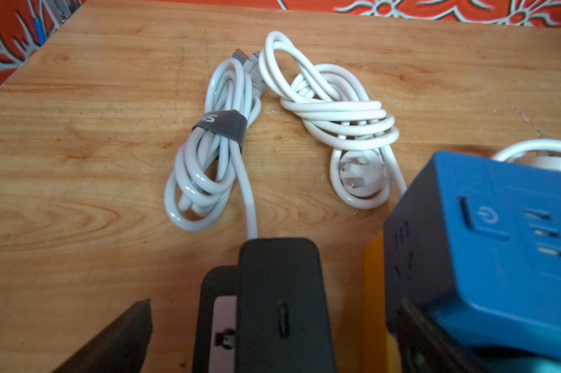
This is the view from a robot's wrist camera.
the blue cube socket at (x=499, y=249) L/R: right
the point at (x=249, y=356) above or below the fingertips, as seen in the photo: below
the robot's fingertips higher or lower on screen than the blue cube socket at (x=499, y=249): lower
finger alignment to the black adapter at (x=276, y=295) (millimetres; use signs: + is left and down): [-2, -24]
